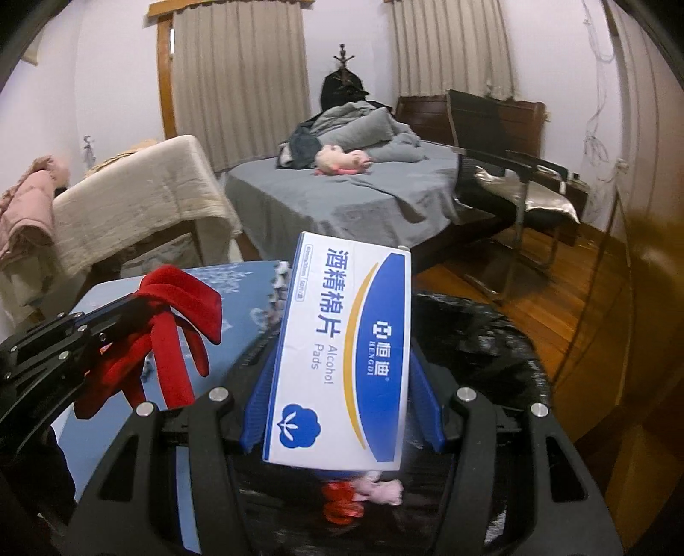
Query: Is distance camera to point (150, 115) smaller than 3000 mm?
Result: yes
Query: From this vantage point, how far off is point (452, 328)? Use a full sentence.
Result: Relative to the camera, point (452, 328) sits at a depth of 305 mm.
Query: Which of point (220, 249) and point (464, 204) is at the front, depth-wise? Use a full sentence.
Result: Of the two, point (220, 249) and point (464, 204), the one nearest the camera is point (220, 249).
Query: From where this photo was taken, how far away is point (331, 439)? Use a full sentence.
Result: The z-distance from the camera to point (331, 439) is 82 mm.
